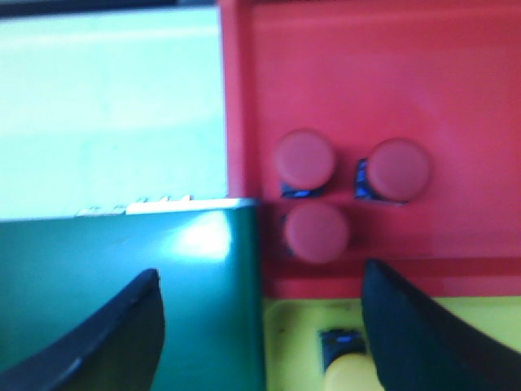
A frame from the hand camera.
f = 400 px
For my lab report, what is the width of the red button at (315, 228)?
a. 3.8 centimeters
b. 2.4 centimeters
c. 5.8 centimeters
=> a. 3.8 centimeters
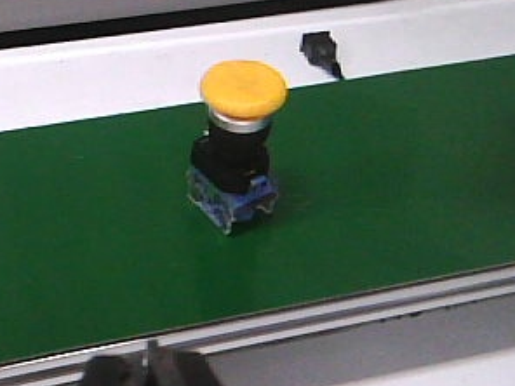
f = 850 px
For my lab report, what is the width of the yellow button at (237, 87)?
a. 7.1 centimeters
b. 3.5 centimeters
=> b. 3.5 centimeters
